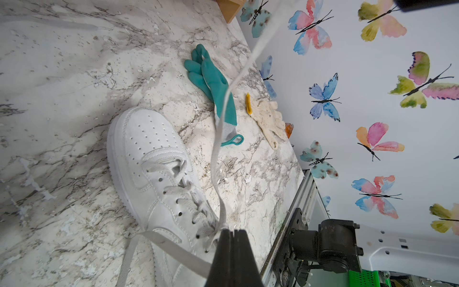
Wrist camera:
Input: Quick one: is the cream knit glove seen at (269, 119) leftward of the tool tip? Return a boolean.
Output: False
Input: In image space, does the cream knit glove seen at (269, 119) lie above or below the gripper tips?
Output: Above
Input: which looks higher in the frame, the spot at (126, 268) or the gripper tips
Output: The gripper tips
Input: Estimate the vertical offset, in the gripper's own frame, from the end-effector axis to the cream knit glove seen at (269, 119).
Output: Down by 2.7 inches
